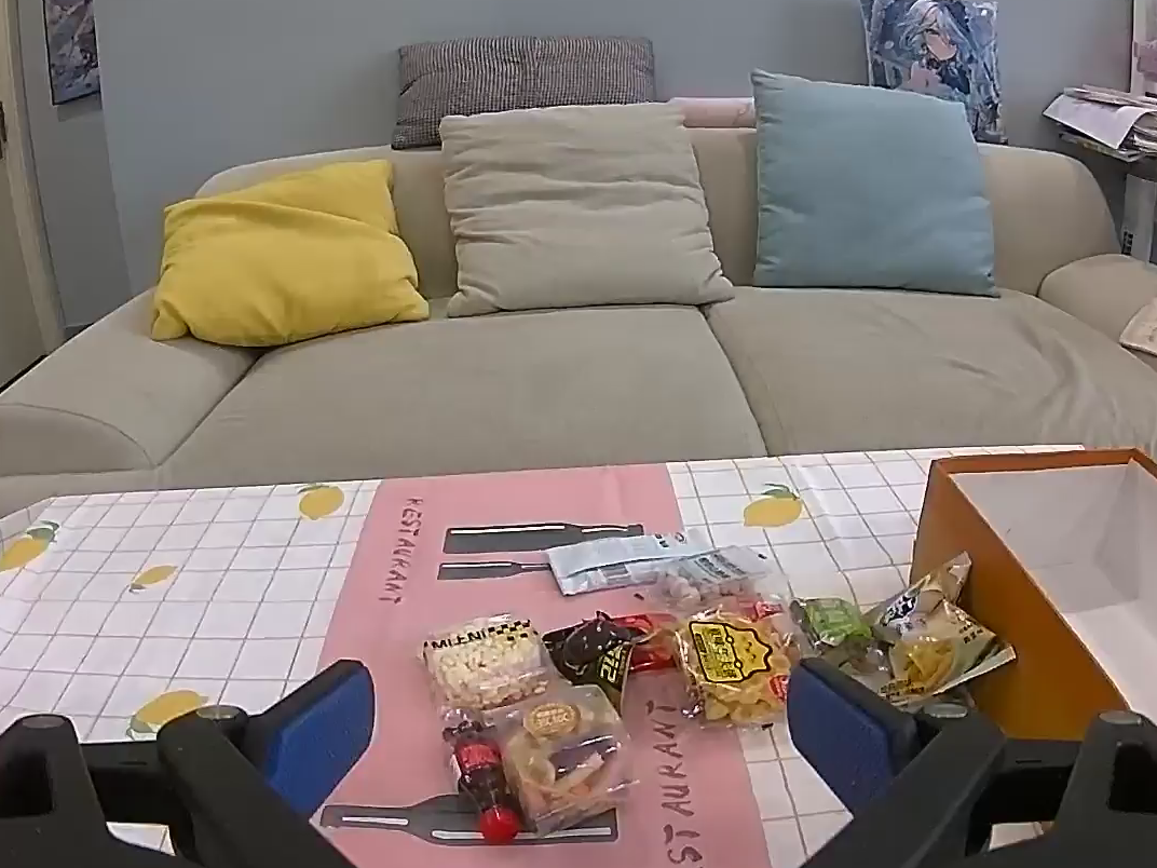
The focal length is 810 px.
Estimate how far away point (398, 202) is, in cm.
137.9
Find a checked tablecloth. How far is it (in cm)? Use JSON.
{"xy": [145, 602], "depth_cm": 64.3}
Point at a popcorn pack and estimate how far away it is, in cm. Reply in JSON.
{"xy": [481, 664], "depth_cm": 54.3}
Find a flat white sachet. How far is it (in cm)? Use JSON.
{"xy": [649, 565], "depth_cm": 65.5}
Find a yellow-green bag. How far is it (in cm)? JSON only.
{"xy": [933, 637], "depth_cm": 47.8}
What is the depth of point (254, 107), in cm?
149.1
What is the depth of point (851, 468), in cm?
80.3
